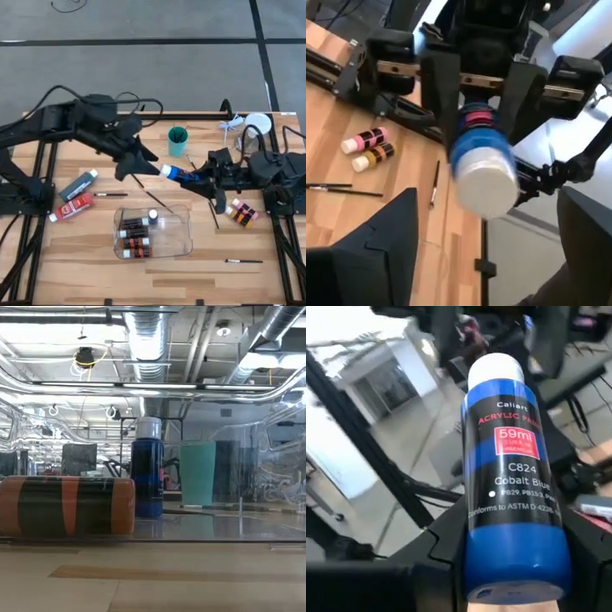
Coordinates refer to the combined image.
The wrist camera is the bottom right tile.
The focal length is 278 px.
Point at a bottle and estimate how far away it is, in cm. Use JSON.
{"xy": [512, 489], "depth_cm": 8.0}
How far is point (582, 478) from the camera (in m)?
0.655
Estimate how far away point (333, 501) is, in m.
4.540
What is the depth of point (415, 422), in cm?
519.2
